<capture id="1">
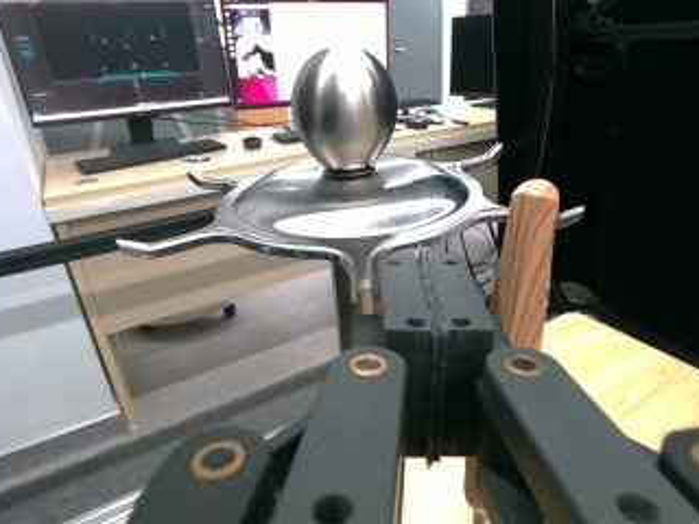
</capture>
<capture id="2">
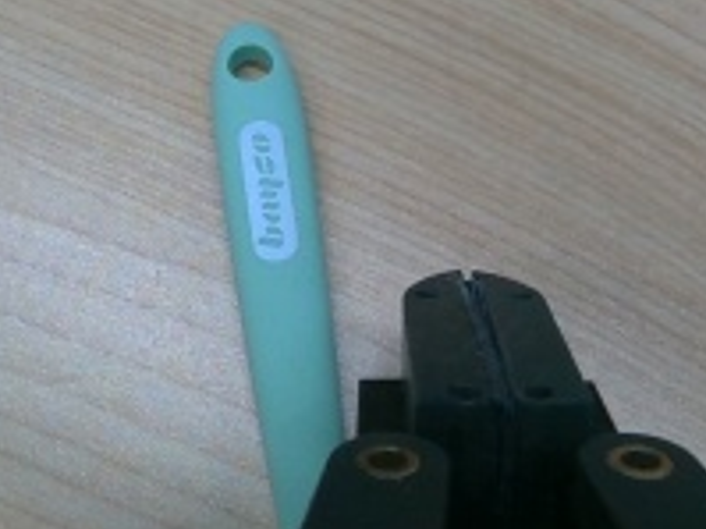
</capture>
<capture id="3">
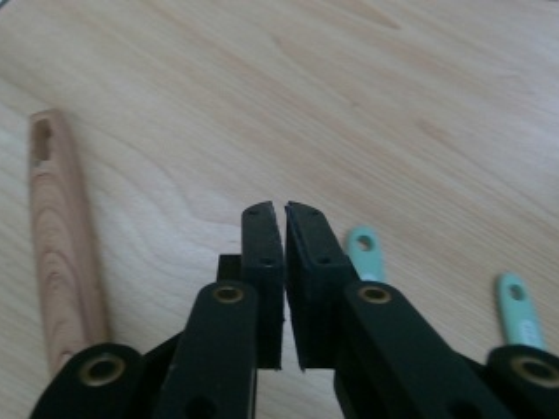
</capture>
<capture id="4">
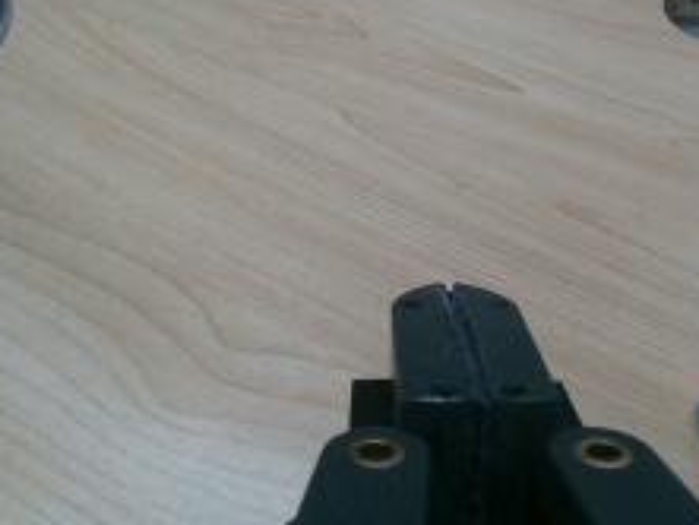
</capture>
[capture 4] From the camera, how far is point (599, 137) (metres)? 0.3m
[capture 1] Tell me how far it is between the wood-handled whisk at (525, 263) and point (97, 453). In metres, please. 1.6m
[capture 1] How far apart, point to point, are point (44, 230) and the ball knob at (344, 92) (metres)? 1.3m
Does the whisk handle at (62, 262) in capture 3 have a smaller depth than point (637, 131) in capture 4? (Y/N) Y
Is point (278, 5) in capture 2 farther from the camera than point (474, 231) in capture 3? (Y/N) N
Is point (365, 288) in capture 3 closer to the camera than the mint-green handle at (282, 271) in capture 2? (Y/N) Y
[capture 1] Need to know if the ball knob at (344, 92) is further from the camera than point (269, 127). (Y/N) N
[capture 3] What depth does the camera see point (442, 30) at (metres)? 0.2m
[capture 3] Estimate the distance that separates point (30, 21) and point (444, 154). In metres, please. 0.2m
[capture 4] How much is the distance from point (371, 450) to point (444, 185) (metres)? 0.2m
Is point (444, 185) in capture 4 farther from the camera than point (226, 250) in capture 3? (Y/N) Y
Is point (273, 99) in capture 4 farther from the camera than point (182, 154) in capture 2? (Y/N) Y
